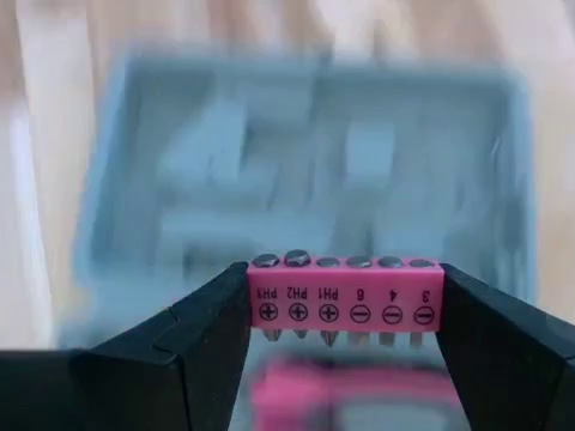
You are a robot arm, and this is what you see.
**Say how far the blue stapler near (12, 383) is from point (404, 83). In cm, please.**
Not in frame

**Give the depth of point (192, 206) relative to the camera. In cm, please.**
18.6 cm

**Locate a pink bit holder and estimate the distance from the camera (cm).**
(345, 303), 9.4 cm

